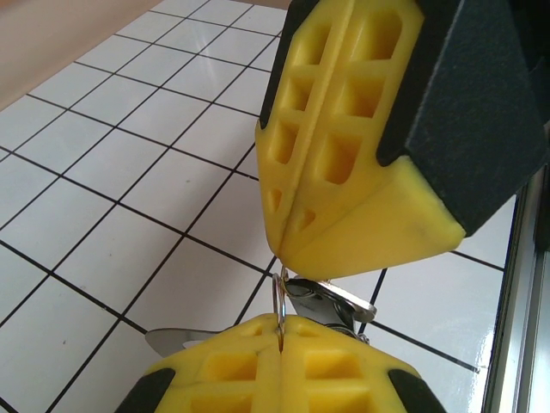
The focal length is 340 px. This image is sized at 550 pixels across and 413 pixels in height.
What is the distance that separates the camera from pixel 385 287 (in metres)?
0.31

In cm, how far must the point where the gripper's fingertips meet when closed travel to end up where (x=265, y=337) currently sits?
1.8

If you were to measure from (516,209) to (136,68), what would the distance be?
0.58m

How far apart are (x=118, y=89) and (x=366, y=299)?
479 millimetres

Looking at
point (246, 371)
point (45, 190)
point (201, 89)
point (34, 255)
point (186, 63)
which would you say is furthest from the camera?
point (186, 63)

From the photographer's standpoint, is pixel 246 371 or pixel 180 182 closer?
pixel 246 371

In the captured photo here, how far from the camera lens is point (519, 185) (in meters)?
0.08

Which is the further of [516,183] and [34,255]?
[34,255]

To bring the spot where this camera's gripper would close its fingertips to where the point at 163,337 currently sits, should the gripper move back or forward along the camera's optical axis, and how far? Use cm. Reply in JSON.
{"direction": "forward", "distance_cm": 20.2}

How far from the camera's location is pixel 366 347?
73 millimetres

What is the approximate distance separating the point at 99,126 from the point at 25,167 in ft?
0.35

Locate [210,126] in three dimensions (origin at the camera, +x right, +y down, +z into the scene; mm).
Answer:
(-86, -112, 463)

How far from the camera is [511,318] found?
28.7 cm

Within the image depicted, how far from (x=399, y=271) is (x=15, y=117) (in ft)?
1.89

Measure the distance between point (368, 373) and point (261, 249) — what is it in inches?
11.18

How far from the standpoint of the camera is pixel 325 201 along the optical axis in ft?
0.23

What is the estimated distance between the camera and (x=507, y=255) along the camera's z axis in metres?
0.32

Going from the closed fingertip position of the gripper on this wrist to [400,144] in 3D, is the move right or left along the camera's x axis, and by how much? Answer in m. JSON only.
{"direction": "right", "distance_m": 0.020}

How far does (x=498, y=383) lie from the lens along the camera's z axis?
260 mm

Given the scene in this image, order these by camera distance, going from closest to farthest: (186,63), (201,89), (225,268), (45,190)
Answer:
(225,268), (45,190), (201,89), (186,63)

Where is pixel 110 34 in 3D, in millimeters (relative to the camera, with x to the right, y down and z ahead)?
(-310, -330, 641)

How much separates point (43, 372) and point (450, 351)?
34.6 centimetres

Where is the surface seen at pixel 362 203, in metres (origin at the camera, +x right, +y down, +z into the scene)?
(0.017, -0.001, 0.064)

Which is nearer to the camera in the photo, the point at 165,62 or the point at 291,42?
the point at 291,42

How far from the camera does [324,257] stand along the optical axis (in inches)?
3.14

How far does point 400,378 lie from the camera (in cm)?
6.1

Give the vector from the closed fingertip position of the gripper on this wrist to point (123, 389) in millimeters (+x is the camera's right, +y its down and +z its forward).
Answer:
(-125, 115, 185)
